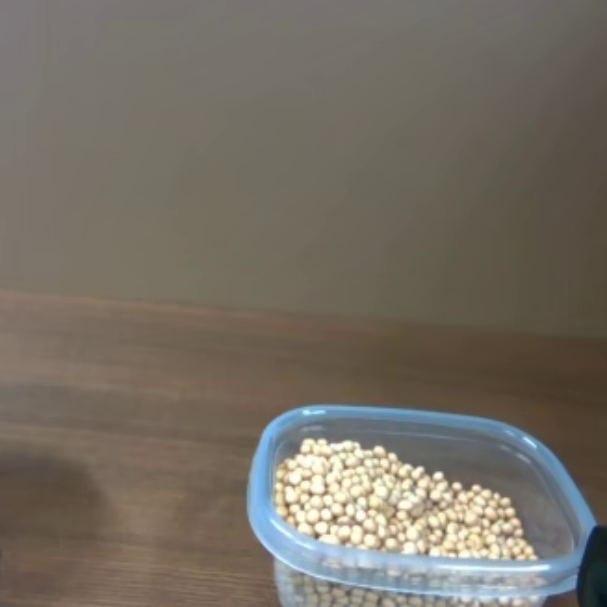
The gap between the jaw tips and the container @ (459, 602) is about 0.198 meters.
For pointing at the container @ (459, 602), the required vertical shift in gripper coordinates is down.
